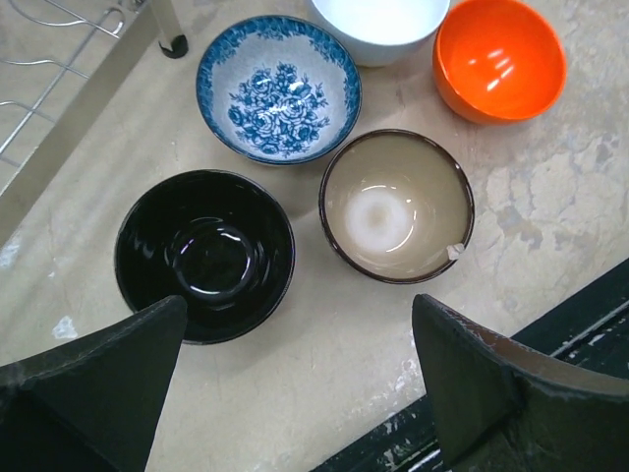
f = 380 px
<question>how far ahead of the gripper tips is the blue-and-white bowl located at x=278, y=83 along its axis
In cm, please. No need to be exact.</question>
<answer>23</answer>
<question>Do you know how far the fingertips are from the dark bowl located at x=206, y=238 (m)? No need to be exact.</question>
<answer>0.16</answer>
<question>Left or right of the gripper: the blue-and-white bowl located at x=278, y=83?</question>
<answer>left</answer>
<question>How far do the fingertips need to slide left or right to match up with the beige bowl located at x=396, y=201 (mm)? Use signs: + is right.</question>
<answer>+74</answer>
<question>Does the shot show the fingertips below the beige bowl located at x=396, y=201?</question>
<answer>yes</answer>
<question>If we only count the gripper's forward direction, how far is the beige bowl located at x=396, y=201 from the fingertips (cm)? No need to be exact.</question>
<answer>16</answer>
